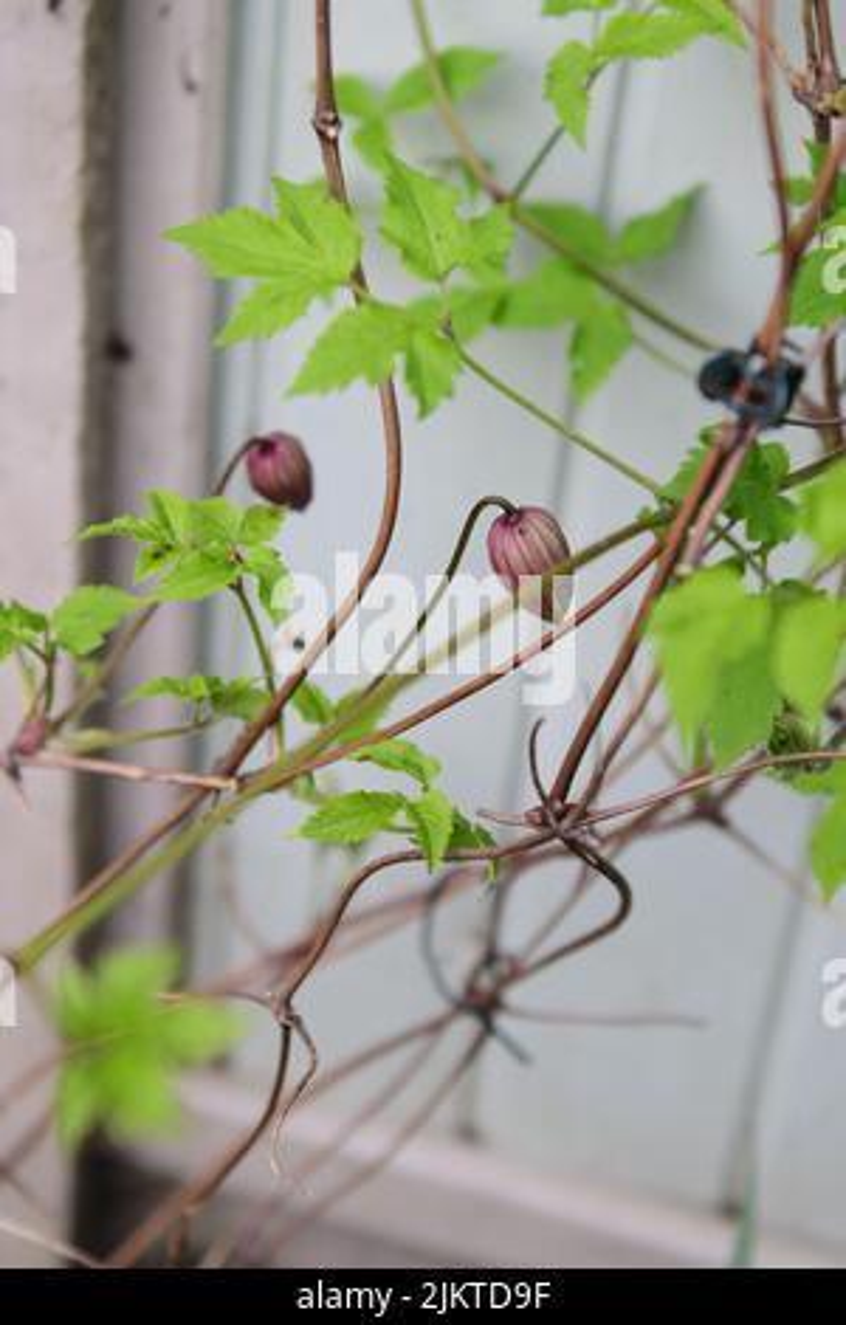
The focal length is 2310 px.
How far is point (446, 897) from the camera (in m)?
0.53
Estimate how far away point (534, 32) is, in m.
0.43
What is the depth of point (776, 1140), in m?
0.55
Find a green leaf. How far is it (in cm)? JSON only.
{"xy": [128, 1044], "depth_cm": 43.4}
